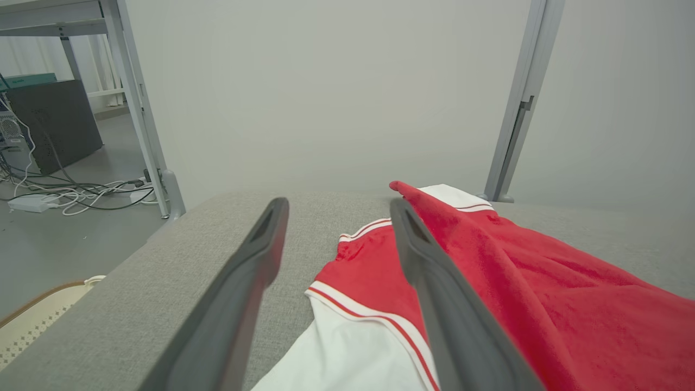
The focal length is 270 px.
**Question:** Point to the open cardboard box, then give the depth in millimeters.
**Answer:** I don't see an open cardboard box.

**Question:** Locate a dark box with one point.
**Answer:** [49, 125]

